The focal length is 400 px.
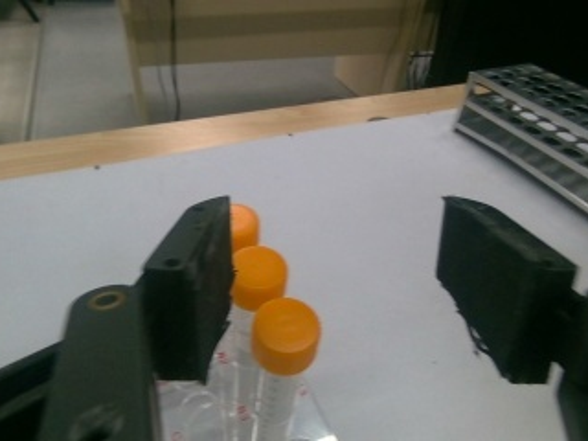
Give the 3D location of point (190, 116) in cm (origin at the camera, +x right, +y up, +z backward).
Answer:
(-47.8, 47.8, -184.0)

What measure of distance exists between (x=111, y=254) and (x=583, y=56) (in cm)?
120.6

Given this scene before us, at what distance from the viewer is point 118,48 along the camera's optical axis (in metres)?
2.428

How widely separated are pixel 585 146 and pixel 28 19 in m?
3.396

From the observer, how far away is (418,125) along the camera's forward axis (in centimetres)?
48.9

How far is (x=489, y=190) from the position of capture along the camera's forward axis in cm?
39.7

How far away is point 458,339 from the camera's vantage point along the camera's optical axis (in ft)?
0.862

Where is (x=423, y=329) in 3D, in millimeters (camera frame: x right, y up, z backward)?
(86, -73, -265)

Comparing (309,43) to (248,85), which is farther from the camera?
(248,85)

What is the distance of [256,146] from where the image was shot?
16.56 inches

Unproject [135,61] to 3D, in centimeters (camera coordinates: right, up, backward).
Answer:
(-56.4, 56.4, -141.1)

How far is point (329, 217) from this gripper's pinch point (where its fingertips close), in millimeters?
234

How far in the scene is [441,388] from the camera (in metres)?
0.235

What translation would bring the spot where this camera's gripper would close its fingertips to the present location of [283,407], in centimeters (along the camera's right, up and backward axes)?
(-1.4, -6.1, -2.3)

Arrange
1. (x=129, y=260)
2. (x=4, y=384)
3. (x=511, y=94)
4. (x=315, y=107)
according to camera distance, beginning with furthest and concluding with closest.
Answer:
(x=315, y=107) → (x=511, y=94) → (x=129, y=260) → (x=4, y=384)

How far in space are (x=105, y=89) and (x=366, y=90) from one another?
132.4 cm

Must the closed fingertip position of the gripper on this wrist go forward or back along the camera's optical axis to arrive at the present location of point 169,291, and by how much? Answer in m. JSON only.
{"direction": "back", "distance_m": 0.039}

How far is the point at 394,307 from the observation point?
27.7cm

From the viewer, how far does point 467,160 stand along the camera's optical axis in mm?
436

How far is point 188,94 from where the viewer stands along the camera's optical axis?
79.09 inches

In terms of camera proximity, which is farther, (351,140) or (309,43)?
(309,43)

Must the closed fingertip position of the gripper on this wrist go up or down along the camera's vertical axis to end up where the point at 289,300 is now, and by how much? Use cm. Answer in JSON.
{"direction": "down", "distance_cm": 2.3}

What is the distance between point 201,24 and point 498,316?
152.4 cm

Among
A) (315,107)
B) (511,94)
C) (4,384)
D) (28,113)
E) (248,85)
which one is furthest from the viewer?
(248,85)

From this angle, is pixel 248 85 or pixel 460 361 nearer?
pixel 460 361

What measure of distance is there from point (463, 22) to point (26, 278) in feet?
4.832

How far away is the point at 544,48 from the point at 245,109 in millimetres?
1258
